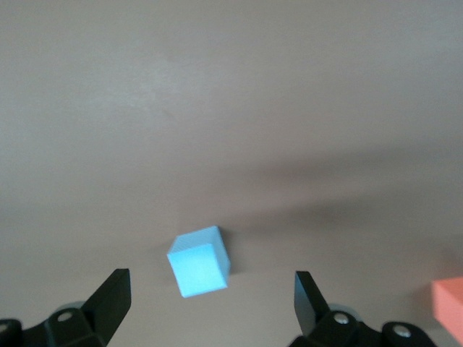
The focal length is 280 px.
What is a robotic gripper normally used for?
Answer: Grasping and moving objects
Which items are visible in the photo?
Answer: Light blue block, reddish-orange block, black gripper fingers
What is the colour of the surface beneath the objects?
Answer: Grey
Given the gripper's current pointing direction, how far ahead of the fingertips is the blue block at pixel column 199, row 262? (Unit: m)
Answer: ~0.171 m
Is the blue block at pixel column 199, row 262 further left than the gripper is?
Answer: yes
